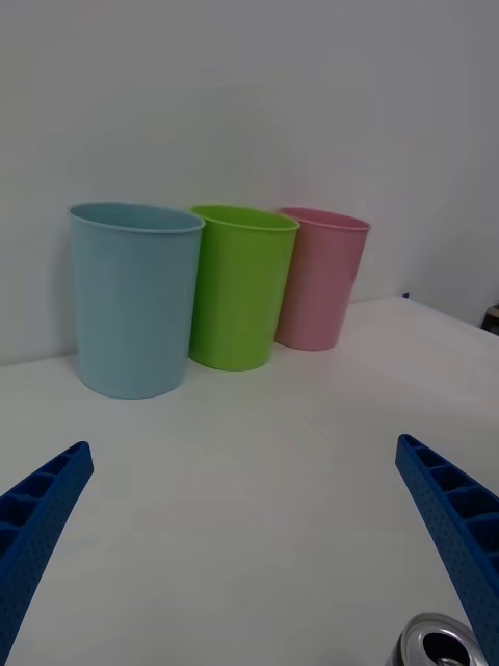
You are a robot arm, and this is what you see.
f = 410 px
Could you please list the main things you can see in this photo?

There are three bins in light blue, green and pink, a metal can, a white table, a pale wall and two blue gripper fingers.

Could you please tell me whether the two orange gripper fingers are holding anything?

The gripper fingers are actually blue rather than orange, and nothing is held between them.

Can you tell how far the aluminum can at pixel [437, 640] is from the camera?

214 millimetres

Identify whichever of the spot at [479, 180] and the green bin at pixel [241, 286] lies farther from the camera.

the spot at [479, 180]

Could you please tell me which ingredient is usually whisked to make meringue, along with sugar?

Egg whites

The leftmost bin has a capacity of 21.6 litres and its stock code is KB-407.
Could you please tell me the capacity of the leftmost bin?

21.6 litres

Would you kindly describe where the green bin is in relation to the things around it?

The green bin stands on the white table, between the light blue bin and the pink bin.

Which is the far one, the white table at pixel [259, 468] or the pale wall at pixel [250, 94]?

the pale wall

